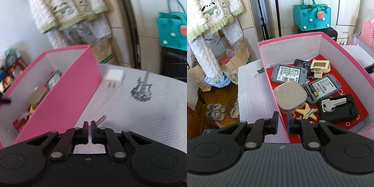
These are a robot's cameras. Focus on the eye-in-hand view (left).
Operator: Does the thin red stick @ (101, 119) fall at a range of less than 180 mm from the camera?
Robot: No
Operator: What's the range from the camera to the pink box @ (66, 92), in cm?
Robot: 19.9 cm
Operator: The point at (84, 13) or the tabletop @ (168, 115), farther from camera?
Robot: The point at (84, 13)
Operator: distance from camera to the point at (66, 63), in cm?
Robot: 32.8 cm
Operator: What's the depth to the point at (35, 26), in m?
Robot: 0.969 m
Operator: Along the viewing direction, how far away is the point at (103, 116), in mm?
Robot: 236 mm
